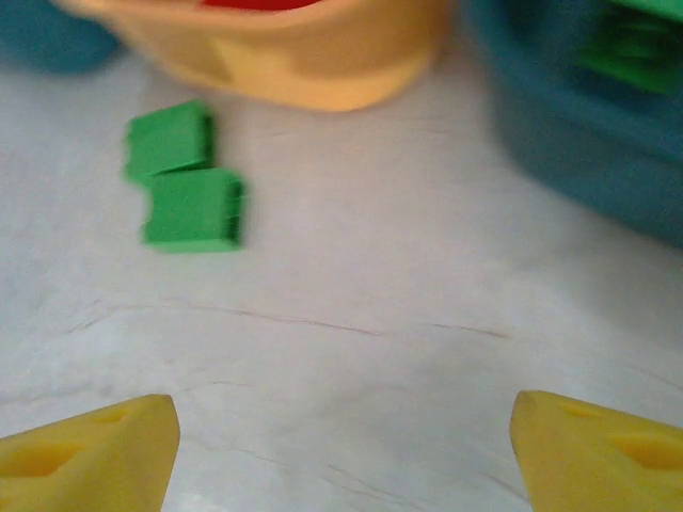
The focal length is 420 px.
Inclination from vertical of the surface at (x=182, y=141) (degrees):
90
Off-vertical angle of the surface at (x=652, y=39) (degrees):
0
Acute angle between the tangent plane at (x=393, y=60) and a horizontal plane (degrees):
82
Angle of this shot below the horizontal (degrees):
69
